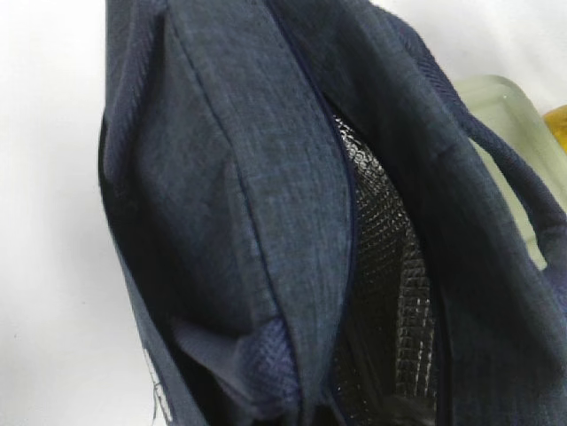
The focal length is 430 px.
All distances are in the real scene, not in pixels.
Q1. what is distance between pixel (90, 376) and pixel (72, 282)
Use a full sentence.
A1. The 3D distance between pixel (90, 376) and pixel (72, 282) comes to 2.1 in.

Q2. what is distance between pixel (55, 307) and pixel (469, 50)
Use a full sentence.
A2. The 3D distance between pixel (55, 307) and pixel (469, 50) comes to 13.0 in.

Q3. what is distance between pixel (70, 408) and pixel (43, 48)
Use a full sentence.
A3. The 3D distance between pixel (70, 408) and pixel (43, 48) comes to 8.2 in.

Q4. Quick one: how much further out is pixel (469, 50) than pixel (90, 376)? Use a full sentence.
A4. The depth of pixel (469, 50) exceeds that of pixel (90, 376) by 3.6 in.

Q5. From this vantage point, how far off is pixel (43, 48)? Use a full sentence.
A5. Pixel (43, 48) has a depth from the camera of 10.5 in.

